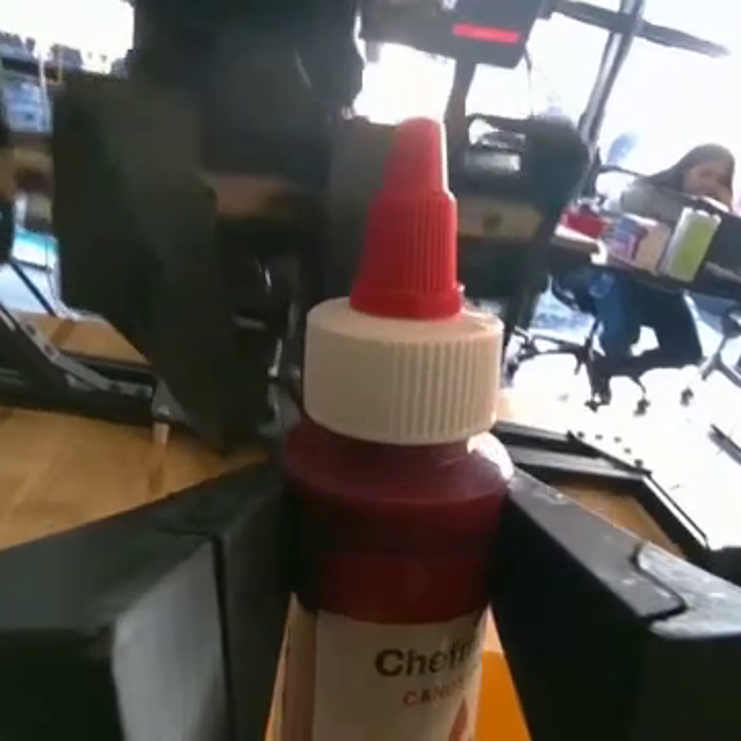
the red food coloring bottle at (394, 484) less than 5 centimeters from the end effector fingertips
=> yep
